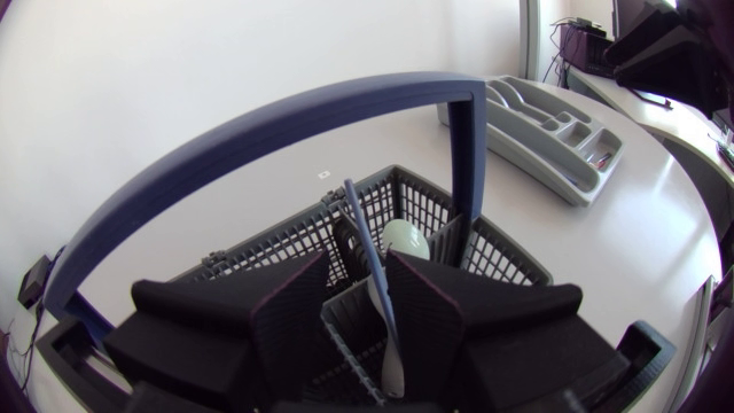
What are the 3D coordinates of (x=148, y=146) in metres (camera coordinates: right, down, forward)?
(-0.490, -0.097, 0.465)

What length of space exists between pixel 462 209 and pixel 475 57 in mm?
947

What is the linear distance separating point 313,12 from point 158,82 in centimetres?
39.8

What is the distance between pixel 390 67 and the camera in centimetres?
69.9

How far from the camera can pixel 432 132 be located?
0.474 metres

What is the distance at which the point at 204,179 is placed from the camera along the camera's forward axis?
6.2cm

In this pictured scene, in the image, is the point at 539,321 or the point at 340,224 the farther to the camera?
the point at 340,224

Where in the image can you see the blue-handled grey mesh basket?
(419, 202)

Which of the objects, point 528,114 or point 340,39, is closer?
point 528,114

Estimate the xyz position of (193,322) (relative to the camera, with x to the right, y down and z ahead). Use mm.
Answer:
(-30, 25, 37)

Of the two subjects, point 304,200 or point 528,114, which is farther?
point 528,114

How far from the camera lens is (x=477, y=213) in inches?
6.01

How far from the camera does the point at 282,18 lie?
0.496m

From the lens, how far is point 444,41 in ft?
2.436

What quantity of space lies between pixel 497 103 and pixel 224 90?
0.578 meters

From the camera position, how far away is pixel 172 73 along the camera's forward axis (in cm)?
42.8

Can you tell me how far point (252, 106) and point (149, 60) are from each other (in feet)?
0.943

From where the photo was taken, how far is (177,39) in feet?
1.296
